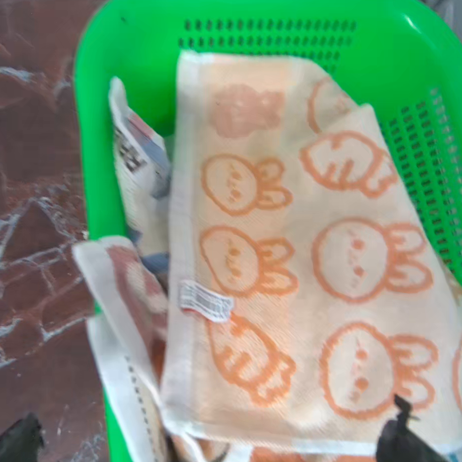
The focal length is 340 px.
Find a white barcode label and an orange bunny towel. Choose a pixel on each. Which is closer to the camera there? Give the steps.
White barcode label: pixel (201, 300), depth: about 18.7 cm
Orange bunny towel: pixel (298, 233), depth: about 22.2 cm
Depths: 18.7 < 22.2
Closer to the camera: white barcode label
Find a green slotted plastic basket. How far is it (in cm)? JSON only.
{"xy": [382, 42], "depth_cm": 25.3}
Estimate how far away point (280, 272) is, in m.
0.219
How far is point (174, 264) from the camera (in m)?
0.191
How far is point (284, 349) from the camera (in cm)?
19.7
